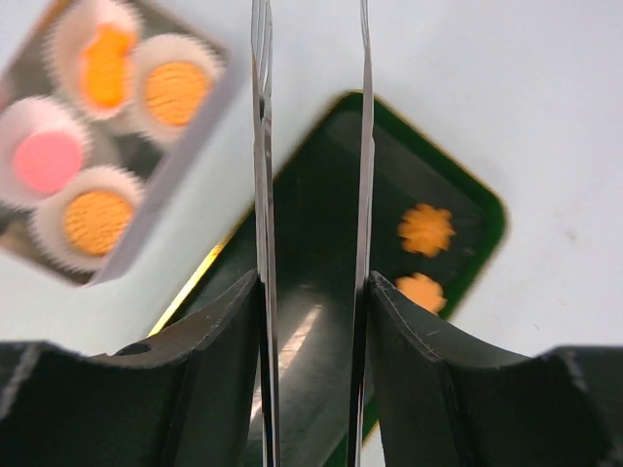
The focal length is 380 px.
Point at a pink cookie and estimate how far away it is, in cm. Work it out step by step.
Pixel: (49, 158)
Endpoints: (24, 182), (70, 136)
Size in the image = √((70 - 24)² + (182 - 136)²) = 65 px
Real size ≈ 4.6 cm
Distance from the camera = focal length · real size / size in the image = 380 · 4.6 / 65 = 26.9 cm
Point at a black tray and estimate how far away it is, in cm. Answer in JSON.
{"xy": [316, 187], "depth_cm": 31.0}
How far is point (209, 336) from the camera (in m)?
0.085
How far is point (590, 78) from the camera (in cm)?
34.6
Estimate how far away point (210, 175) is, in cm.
30.1
